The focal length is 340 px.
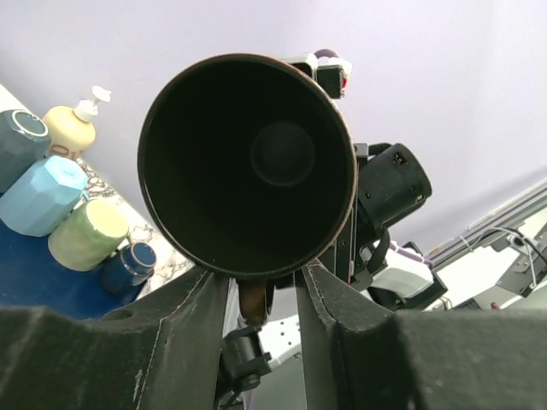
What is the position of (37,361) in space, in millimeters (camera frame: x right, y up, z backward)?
(-26, -17, -36)

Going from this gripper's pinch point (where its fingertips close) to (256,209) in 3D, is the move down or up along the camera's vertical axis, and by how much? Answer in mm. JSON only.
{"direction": "up", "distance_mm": 18}

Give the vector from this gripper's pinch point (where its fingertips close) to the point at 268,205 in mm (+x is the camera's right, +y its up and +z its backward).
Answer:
(3, 20, 0)

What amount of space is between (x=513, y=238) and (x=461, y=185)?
158mm

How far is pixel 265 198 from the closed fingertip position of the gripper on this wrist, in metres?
0.02

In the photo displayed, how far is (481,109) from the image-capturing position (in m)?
0.66

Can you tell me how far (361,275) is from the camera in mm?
329

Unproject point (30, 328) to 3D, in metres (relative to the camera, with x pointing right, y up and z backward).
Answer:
(-0.026, -0.013, -0.035)

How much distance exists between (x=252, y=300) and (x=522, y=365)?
0.323 ft

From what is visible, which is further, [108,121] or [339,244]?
[108,121]

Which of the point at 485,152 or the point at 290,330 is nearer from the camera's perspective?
the point at 290,330

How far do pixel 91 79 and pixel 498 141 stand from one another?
844 millimetres

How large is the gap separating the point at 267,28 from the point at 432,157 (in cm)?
42.2

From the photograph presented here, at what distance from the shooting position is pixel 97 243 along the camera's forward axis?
1.632 feet

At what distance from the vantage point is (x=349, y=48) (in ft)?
2.04

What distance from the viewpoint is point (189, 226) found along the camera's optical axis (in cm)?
11.1

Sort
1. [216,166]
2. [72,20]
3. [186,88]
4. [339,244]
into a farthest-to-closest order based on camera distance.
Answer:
[72,20]
[339,244]
[216,166]
[186,88]

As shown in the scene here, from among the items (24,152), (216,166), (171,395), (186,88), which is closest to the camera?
(171,395)

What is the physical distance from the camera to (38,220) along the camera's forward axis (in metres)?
0.48

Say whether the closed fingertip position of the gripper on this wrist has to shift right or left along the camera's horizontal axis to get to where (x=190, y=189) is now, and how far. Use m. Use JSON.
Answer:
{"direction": "left", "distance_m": 0.024}

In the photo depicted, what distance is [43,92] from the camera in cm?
69.0

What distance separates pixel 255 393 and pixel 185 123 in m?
0.69

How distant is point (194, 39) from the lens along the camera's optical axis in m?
0.63

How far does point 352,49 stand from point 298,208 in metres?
0.58

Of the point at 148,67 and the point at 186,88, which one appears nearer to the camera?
the point at 186,88

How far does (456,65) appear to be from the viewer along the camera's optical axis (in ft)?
2.05

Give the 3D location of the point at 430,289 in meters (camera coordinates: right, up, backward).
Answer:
(0.229, -0.119, -0.493)
